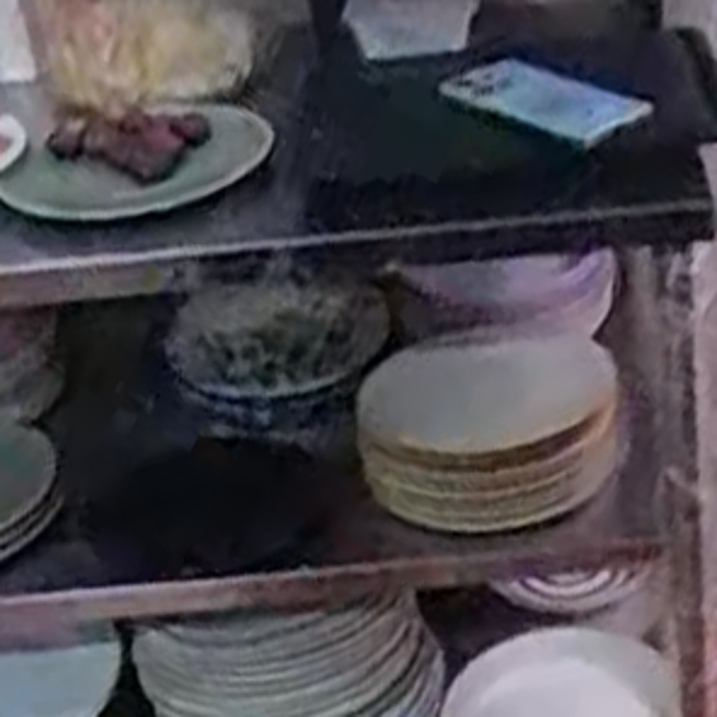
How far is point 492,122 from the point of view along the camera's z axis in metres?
1.248

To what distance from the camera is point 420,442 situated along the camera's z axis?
1.461m

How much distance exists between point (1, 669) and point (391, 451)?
0.395 meters

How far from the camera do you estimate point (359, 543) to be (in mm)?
1475

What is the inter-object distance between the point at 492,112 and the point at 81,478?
1.803ft

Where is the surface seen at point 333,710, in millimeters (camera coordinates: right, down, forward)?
(-22, 319, 1525)

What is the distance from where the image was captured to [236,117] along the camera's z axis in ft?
4.259

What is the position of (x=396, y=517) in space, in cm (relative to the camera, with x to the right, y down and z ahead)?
(3.3, 13.9, 146.8)

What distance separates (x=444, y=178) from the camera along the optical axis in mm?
1297

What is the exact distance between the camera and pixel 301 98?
1.335 m

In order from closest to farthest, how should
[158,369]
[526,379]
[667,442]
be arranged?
1. [667,442]
2. [526,379]
3. [158,369]

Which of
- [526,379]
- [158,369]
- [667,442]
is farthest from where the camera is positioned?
[158,369]

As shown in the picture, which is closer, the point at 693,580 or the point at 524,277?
the point at 693,580

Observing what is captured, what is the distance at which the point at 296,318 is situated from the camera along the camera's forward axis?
1.586 meters

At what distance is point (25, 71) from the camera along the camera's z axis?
1415 millimetres

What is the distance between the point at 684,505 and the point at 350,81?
16.74 inches

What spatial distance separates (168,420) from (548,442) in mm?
408

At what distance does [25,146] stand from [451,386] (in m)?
0.418

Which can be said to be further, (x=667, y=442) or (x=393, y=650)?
(x=393, y=650)

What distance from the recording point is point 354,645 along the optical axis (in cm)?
150.7

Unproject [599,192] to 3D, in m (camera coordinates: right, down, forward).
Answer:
(0.173, -0.120, 1.194)

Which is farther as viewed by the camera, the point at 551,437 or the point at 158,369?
the point at 158,369

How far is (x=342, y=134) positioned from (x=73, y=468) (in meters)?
0.435
